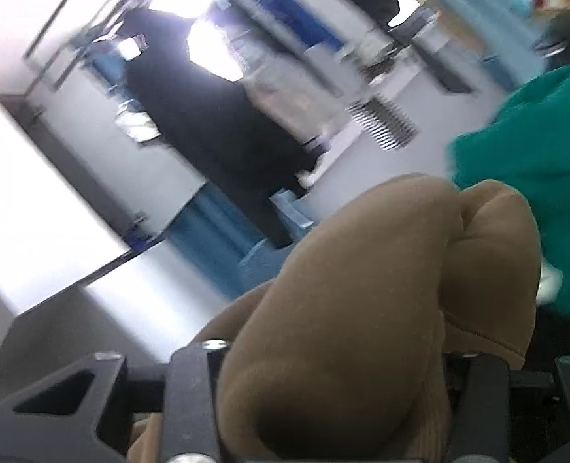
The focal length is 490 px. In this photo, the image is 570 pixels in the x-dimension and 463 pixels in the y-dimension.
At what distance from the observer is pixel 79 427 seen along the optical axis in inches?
2.72

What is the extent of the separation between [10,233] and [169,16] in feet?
3.149

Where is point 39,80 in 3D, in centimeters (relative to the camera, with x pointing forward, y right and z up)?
(235.5, -137.9, 81.4)

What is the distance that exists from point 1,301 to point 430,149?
1898mm

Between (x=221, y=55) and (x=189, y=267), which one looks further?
(x=189, y=267)

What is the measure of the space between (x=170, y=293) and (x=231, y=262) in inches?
16.50

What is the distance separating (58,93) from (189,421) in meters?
2.770

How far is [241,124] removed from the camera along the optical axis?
53.77 inches

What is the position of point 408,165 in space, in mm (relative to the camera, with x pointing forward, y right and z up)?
(2225, 582, 312)

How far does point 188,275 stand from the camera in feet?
7.957

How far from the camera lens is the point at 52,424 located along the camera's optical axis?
6.9cm

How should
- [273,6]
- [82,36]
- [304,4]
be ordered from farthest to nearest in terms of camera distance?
1. [82,36]
2. [273,6]
3. [304,4]

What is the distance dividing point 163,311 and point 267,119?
100.5 cm

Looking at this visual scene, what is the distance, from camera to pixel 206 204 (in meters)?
2.429

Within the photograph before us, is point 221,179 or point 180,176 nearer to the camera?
point 221,179

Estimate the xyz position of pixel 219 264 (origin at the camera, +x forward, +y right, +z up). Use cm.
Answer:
(249.8, -33.8, -16.8)

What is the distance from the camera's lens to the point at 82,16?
2.126 meters

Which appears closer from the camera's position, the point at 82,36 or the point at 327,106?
the point at 327,106

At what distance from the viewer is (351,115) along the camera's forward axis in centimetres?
167.5

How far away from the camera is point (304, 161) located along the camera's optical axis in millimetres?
1563

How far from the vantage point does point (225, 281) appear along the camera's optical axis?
2.513 meters

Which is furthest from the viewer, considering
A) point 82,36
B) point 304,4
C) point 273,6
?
point 82,36

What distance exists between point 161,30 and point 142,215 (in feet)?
4.238
